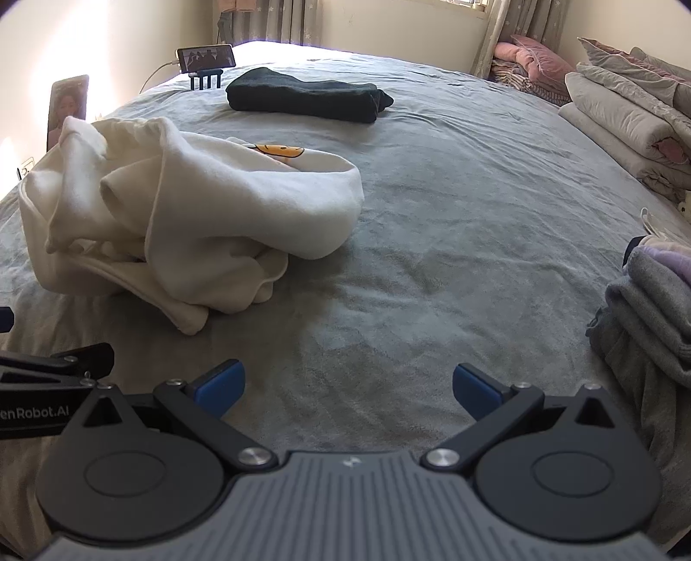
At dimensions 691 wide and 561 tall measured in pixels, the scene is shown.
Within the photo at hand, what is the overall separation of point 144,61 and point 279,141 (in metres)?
1.658

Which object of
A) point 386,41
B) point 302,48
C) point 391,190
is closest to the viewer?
point 391,190

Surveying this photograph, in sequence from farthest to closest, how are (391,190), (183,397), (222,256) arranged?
(391,190)
(222,256)
(183,397)

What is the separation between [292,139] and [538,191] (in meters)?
0.368

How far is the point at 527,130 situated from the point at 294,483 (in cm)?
88.3

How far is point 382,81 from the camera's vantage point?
0.764 meters

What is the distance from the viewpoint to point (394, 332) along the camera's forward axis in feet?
0.689

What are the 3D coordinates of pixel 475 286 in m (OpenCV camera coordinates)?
(0.103, -0.001, 0.249)

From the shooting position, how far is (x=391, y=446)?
0.516 ft

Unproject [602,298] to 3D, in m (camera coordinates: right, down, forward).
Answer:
(0.269, 0.012, 0.262)

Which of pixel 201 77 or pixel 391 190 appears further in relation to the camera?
pixel 201 77

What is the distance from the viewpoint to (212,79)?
2.107 ft

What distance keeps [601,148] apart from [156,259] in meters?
1.310

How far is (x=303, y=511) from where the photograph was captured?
0.041m

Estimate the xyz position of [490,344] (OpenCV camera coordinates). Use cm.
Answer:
(10.1, 4.1, 21.0)

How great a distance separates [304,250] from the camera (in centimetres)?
21.5

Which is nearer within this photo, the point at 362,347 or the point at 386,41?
the point at 362,347

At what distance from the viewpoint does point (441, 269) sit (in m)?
0.259

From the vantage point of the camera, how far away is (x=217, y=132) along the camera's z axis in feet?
1.353

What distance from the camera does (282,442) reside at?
15.2 centimetres

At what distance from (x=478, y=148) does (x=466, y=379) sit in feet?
1.602

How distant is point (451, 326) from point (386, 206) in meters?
0.150

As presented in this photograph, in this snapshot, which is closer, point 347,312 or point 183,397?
point 183,397
